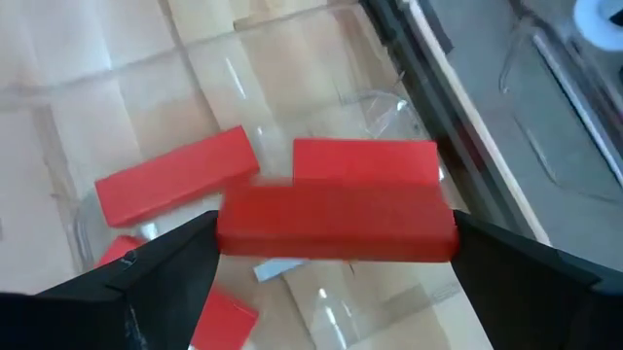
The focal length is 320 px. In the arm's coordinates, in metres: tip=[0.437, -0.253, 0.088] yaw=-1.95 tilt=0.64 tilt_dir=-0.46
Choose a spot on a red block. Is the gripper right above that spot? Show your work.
Red block: pixel (336, 224)
Where the gripper would land: (340, 226)
Error right in the picture ≈ -0.004 m
Error up in the picture ≈ -0.001 m
Picture right, in the arm's axes = (cos(yaw), sin(yaw)) = (cos(-1.95), sin(-1.95)) = (-0.370, -0.929)
Picture up, in the arm's axes = (-sin(yaw), cos(yaw)) = (0.929, -0.370)
Move = error right × picture right + error up × picture up = -0.004 × (-0.370, -0.929) + (-0.001) × (0.929, -0.370) = (0.001, 0.004) m
Goal = tip + move = (0.437, -0.253) + (0.001, 0.004) = (0.438, -0.249) m
Distance to move = √(0.001² + 0.004²) = 0.004 m
Lined up (within 0.02 m)? 0.004 < 0.02, so yes
